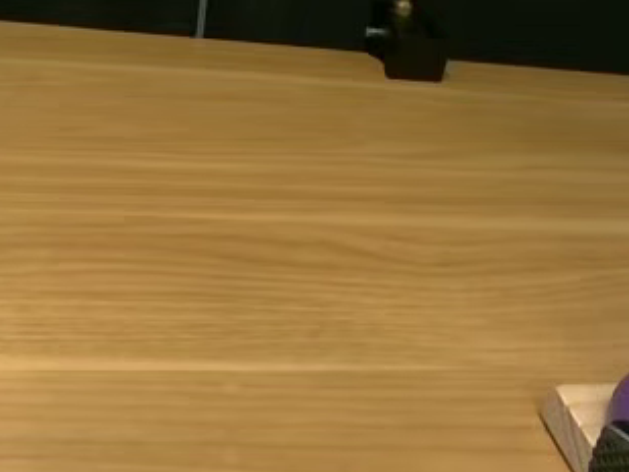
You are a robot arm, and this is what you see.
the point at (66, 37) camera range	0.559 metres
the point at (322, 80) depth	0.587 metres
est. distance the point at (275, 226) to the point at (607, 84)	0.404 metres
the point at (33, 17) observed depth	0.625 metres
the point at (239, 11) vs the point at (241, 212) nearer	The point at (241, 212)
the point at (275, 226) depth value	0.415 metres
depth of the point at (607, 84)	0.697 metres
